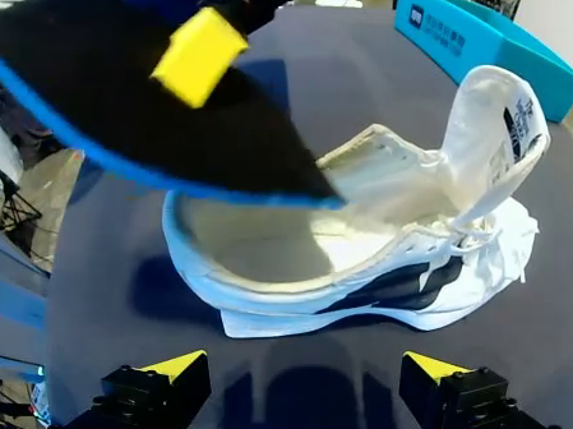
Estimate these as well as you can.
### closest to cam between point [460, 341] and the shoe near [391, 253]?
the shoe near [391, 253]

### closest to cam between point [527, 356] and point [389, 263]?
point [389, 263]

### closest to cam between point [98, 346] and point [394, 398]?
point [394, 398]

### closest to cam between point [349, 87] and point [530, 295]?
point [530, 295]

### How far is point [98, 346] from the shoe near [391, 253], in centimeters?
27 centimeters

